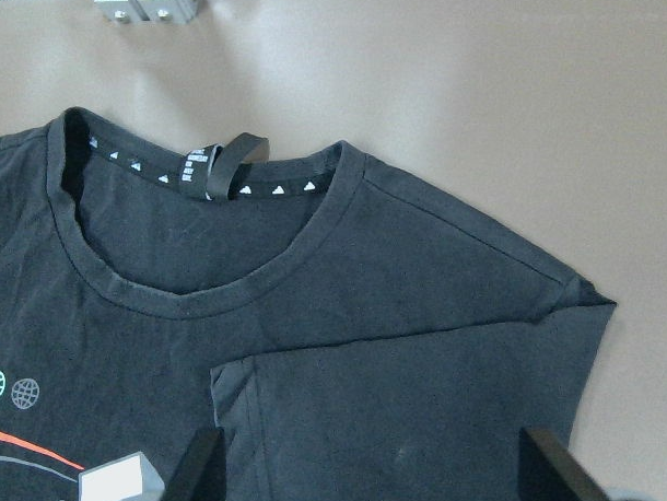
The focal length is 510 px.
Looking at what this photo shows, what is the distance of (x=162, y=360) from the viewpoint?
29.6cm

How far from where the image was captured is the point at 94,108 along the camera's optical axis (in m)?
0.37

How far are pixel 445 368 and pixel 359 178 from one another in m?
0.12

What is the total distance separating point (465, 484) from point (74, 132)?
330mm

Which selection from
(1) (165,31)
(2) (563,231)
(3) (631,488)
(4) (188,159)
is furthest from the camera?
(1) (165,31)

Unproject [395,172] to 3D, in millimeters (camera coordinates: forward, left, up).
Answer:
(303, -37, 47)

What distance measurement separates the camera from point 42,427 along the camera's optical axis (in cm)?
29.6

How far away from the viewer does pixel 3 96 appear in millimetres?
382

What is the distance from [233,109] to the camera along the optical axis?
34.7 centimetres

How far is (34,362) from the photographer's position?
1.008ft

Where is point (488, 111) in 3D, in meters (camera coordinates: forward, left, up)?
(0.312, -0.095, 0.086)

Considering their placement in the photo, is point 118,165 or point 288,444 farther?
point 118,165

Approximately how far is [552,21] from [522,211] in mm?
131

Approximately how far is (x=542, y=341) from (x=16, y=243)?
0.33m

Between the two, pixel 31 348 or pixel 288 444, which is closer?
pixel 288 444

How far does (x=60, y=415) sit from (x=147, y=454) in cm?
6.0

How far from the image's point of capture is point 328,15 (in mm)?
356

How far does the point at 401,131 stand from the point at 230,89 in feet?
0.41

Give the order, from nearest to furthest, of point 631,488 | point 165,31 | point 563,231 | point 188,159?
point 631,488 < point 563,231 < point 188,159 < point 165,31

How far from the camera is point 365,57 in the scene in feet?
1.12

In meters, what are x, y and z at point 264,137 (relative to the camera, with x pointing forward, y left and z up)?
(0.337, 0.046, 0.075)

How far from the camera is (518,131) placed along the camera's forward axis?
1.000ft
